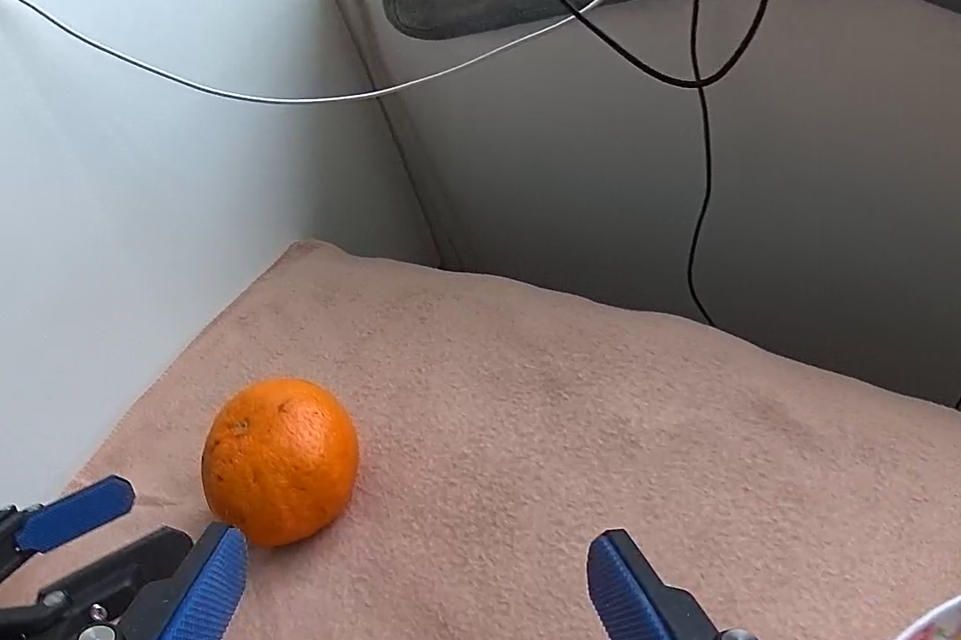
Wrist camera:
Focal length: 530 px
Q: Confirm or deny: the large orange at 281,453 is wider than 15 cm. True or false?
A: False.
Q: How far does the large orange at 281,453 lie from the point of view of this shot?
A: About 19.7 cm.
